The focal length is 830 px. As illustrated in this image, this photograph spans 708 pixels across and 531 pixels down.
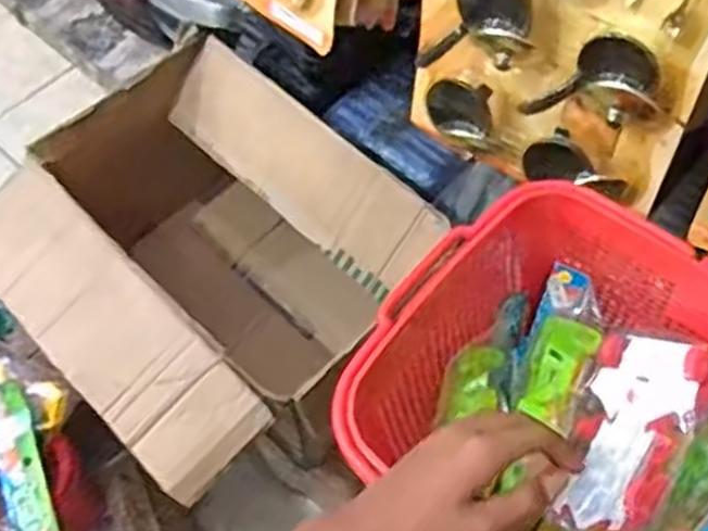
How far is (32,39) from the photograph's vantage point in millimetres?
1883

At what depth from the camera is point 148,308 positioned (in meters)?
0.973

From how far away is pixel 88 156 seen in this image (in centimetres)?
114.2

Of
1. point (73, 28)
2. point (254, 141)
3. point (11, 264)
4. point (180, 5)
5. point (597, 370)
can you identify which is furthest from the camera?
point (73, 28)

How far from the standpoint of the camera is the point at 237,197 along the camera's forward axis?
1.369m

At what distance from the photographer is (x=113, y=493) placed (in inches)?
46.60

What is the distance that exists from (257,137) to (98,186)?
23.4 cm

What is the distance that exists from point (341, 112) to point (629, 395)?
707mm

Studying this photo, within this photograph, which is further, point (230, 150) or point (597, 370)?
point (230, 150)

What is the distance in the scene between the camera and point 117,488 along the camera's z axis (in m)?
1.182

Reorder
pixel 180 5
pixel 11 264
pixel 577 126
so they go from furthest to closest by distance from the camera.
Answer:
pixel 180 5 → pixel 11 264 → pixel 577 126

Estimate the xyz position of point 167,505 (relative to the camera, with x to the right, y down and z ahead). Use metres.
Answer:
(-0.242, 0.316, 1.156)

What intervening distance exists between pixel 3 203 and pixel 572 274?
693mm

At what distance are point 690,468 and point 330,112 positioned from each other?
76.8 cm

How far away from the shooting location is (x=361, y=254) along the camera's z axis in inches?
41.60

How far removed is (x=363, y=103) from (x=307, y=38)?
0.323 m

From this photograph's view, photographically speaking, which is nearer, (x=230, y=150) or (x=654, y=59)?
(x=654, y=59)

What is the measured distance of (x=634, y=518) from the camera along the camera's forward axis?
598 millimetres

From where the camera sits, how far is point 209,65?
114.8 centimetres

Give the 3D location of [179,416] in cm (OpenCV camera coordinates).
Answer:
(-18.6, 16.3, 94.5)

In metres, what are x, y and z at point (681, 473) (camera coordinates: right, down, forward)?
(0.259, 0.165, 0.641)

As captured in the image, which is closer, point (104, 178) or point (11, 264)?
point (11, 264)

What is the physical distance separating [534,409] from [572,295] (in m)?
0.129
